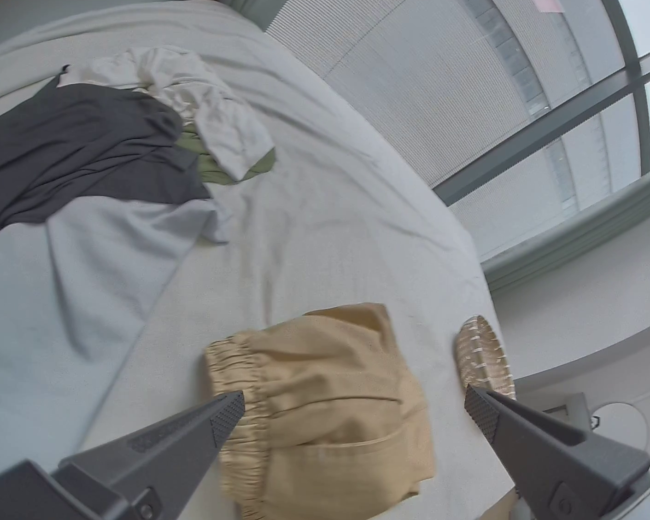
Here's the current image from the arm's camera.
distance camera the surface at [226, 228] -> Estimated at 0.290 meters.
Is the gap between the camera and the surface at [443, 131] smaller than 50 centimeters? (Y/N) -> N
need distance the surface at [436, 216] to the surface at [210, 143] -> roughly 0.985 meters
